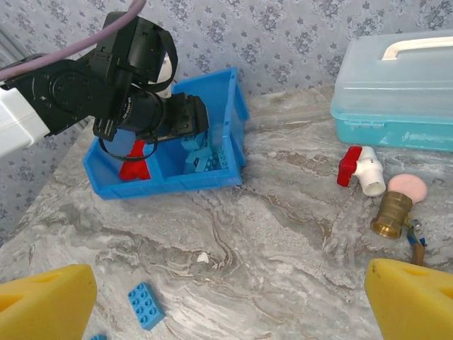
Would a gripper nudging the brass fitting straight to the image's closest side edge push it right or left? right
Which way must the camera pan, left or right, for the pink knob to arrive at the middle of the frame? right
